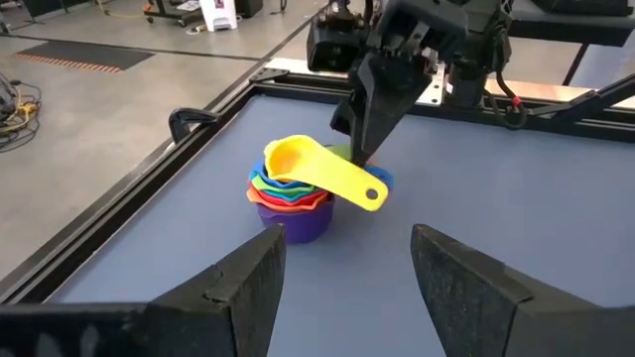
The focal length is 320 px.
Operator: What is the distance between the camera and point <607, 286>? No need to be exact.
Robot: Approximately 11 inches
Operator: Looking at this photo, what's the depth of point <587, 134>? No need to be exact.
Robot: Approximately 18 inches
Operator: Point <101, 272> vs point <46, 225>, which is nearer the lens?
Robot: Point <101, 272>
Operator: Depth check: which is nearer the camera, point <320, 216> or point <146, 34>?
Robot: Point <320, 216>
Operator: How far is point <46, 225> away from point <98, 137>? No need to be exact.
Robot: Approximately 30 inches
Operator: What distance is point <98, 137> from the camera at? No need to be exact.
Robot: Approximately 83 inches
